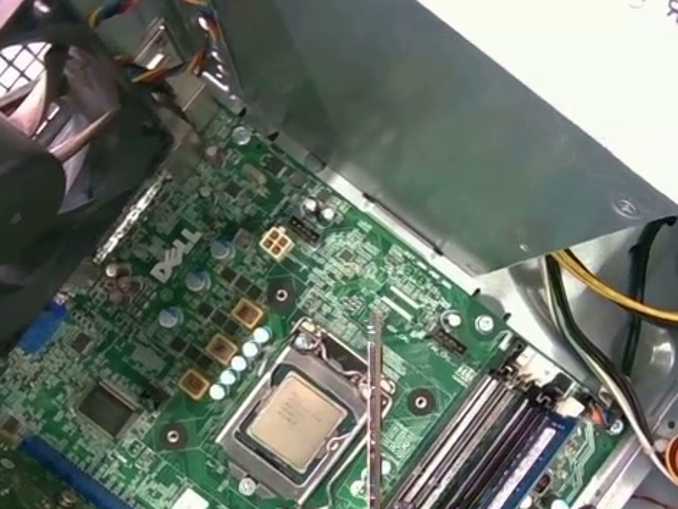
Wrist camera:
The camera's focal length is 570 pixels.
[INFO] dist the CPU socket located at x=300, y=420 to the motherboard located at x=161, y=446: 6.0 centimetres
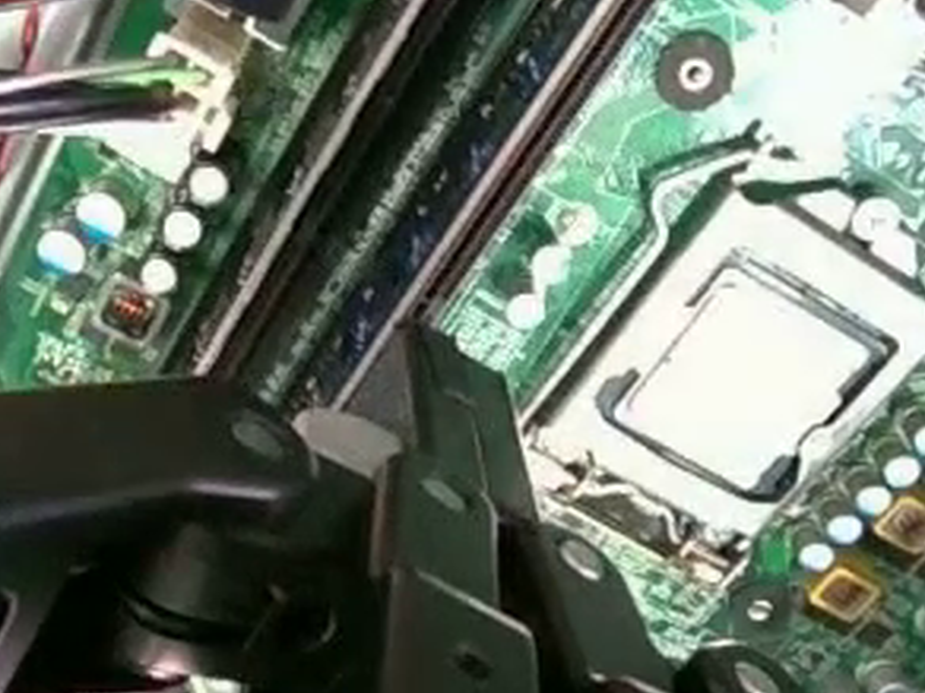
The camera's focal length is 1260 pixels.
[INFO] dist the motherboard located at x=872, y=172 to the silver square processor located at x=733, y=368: 3.8 centimetres
